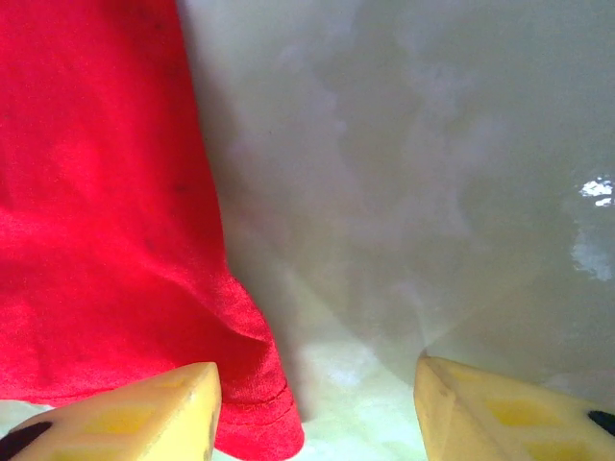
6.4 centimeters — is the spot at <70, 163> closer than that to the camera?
no
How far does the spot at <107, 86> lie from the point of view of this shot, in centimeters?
8.5 centimeters
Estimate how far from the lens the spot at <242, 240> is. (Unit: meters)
0.093 meters
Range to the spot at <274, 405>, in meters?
0.104 meters
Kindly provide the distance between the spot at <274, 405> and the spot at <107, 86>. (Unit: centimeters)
9.2 centimeters
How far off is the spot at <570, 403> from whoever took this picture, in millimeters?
66 millimeters
